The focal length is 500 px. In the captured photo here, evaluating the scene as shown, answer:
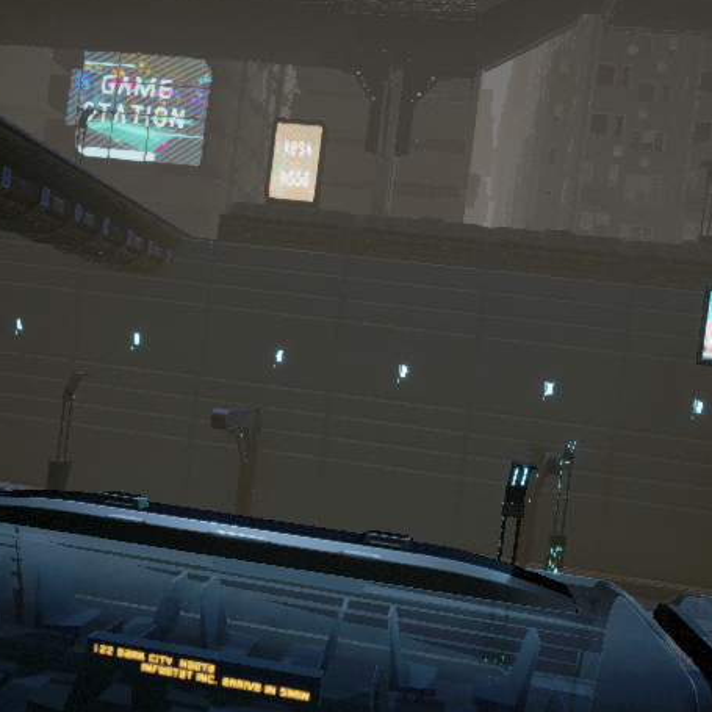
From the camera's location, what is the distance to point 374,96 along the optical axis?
2628 cm

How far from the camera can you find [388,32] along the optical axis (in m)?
24.8

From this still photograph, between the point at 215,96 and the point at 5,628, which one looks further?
the point at 215,96

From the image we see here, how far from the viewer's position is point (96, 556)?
1654cm

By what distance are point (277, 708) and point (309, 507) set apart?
55.2ft

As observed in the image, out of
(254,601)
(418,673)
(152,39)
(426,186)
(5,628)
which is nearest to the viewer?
(418,673)

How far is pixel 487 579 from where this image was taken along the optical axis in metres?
4.39

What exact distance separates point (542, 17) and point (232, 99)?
22491mm

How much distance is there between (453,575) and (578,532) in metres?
18.2

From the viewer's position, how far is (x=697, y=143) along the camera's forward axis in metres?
28.9

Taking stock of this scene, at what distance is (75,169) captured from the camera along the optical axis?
55.6 feet

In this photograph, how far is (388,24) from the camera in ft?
79.8

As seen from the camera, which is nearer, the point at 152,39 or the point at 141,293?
the point at 141,293

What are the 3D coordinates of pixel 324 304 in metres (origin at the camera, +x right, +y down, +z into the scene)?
(-1.24, -2.15, 22.04)

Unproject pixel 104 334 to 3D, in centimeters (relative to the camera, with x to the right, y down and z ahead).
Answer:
(-1126, -88, 2398)

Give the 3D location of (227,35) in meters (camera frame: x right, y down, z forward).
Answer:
(-6.32, -16.15, 27.34)

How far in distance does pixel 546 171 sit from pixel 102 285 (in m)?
28.6

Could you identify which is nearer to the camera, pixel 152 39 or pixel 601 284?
pixel 601 284

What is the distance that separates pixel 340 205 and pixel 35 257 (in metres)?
17.0

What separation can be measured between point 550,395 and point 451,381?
4160 millimetres

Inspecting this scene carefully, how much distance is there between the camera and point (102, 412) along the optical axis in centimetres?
2352

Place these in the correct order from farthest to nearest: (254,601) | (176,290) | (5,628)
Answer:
(176,290)
(254,601)
(5,628)

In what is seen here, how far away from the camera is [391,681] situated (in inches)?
199
